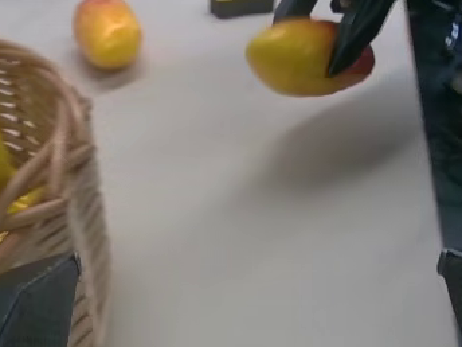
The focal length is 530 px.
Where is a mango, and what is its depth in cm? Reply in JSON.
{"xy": [288, 54], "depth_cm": 32.7}
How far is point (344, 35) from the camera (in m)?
0.322
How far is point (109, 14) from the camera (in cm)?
45.4
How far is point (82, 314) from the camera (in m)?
0.189
